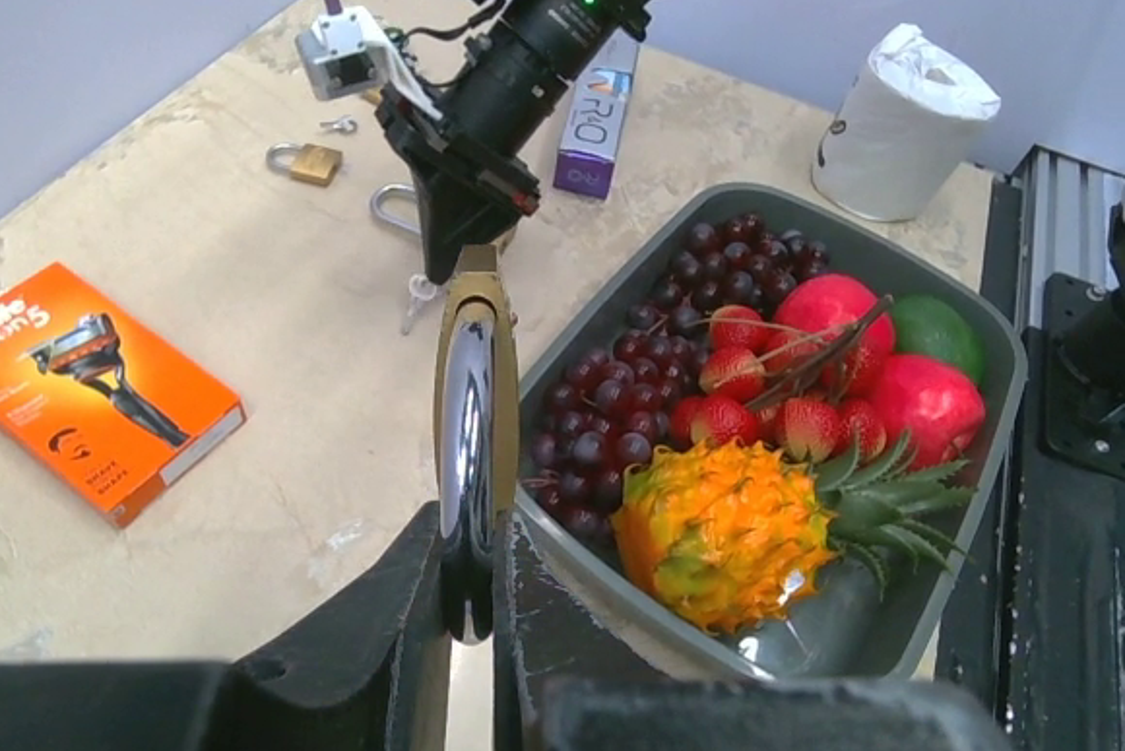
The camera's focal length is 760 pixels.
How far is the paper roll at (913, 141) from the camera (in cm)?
62.9
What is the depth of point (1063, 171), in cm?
73.7
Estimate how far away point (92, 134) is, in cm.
60.0
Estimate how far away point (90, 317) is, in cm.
48.3
